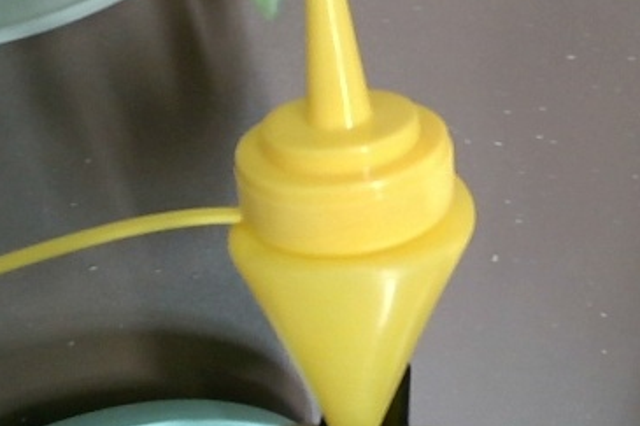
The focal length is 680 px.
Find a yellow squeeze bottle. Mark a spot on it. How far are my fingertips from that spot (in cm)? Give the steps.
Where the fingertips would meet: pixel (377, 402), depth ≈ 16.4 cm
Yellow squeeze bottle: pixel (353, 232), depth ≈ 11.6 cm
Forward = object depth - fingertip depth = 11.6 - 16.4 = -4.8 cm
Right of the fingertips ≈ -0.1 cm
Down from the fingertips ≈ -4.7 cm
Straight-line distance = √(forward² + right² + down²) = √((-4.8)² + (-0.1)² + (-4.7)²) = 6.7 cm
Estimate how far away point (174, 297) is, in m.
0.234
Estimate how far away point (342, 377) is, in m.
0.123
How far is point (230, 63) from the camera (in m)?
0.202
